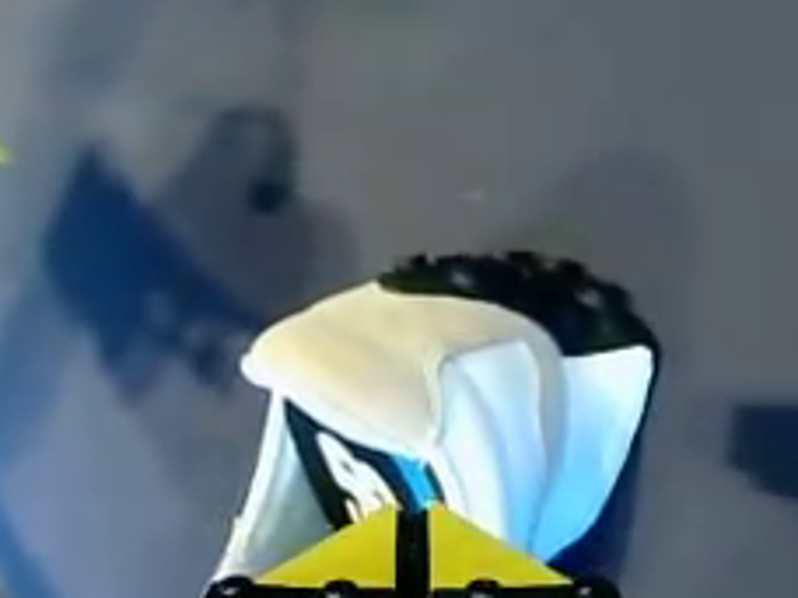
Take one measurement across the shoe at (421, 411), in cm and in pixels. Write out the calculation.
True span ≈ 12.1 cm
Edges: (269, 420), (650, 398)
Span in the image = √((650 − 269)² + (420 − 398)²) = 382 px
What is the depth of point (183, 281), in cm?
39.8
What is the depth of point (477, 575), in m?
0.09
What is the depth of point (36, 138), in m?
0.55
